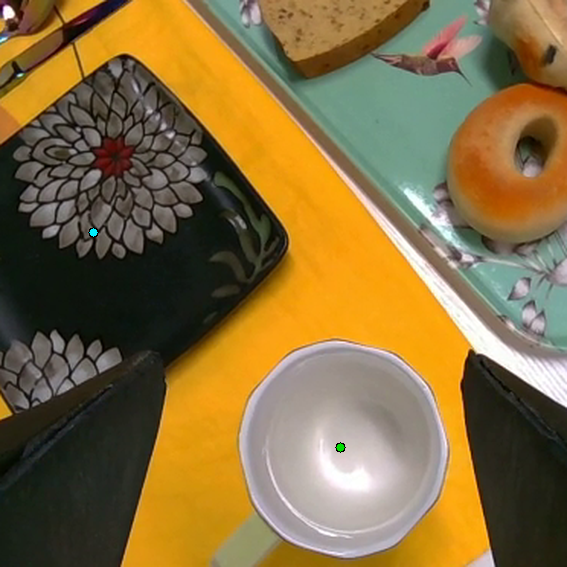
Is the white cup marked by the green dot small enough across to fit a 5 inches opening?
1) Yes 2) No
1
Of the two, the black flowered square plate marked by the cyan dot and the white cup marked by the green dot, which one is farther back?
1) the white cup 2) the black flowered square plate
2
